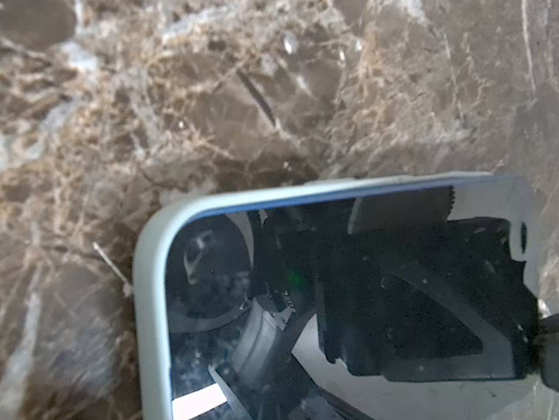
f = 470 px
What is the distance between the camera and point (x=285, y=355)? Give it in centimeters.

That's 10.8 cm.

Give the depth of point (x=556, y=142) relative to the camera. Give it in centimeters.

25.2 cm or so.

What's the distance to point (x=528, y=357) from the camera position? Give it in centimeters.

18.5 cm, roughly.

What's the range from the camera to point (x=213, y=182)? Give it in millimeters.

Estimated at 110 mm.

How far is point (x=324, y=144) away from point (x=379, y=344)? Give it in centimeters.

About 5.2 cm apart.

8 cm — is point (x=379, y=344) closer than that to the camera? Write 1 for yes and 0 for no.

0

